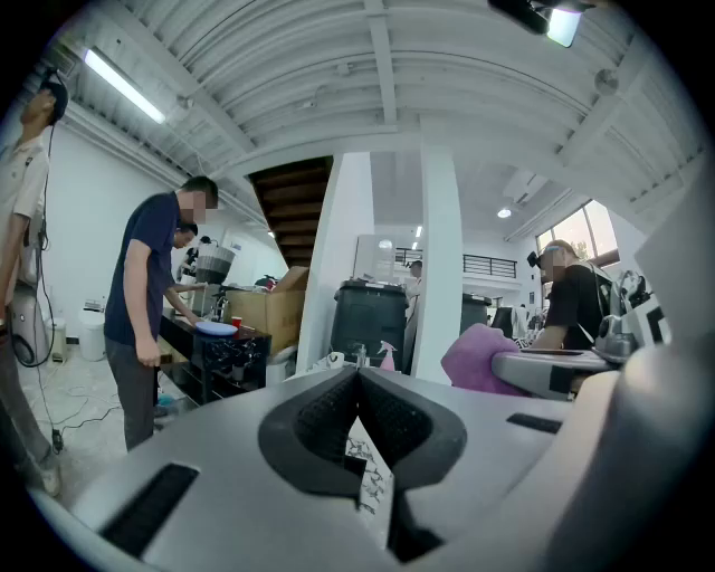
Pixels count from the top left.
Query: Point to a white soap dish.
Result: This photo doesn't show any white soap dish.
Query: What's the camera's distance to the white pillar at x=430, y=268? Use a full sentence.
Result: The white pillar at x=430, y=268 lies at roughly 0.95 m from the camera.
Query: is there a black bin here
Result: Yes
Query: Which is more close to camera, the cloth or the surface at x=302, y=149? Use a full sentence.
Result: In the comparison between the cloth and the surface at x=302, y=149, the closer to the camera is the cloth.
